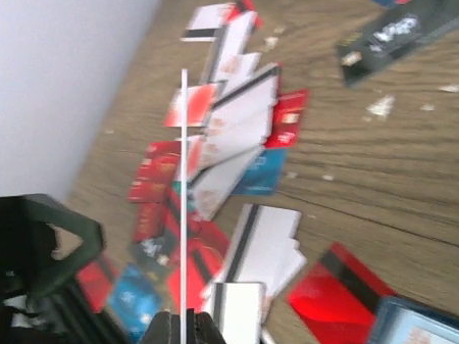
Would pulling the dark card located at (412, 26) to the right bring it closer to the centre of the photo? no
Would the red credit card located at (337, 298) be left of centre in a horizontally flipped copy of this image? yes
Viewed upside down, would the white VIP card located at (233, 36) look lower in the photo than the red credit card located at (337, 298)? yes
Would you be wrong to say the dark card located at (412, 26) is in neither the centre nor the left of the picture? no
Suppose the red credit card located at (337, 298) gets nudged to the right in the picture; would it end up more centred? no
